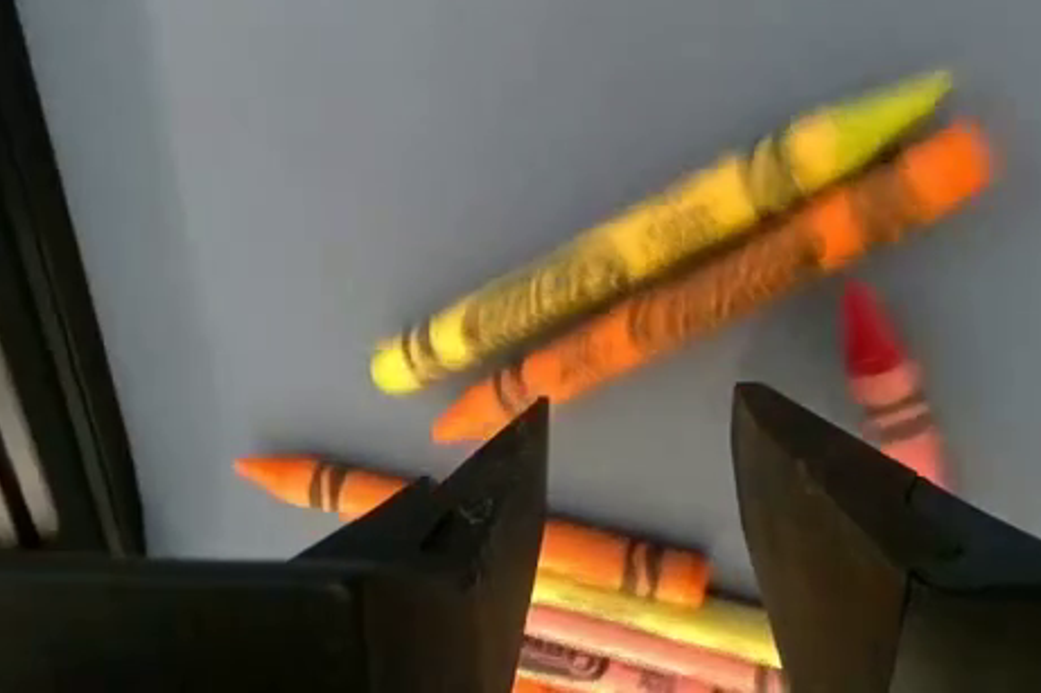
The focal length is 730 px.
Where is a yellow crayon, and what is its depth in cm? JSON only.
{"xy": [667, 231], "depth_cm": 10.2}
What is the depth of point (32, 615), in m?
0.036
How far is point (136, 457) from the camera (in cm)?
16.6
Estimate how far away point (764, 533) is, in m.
0.093
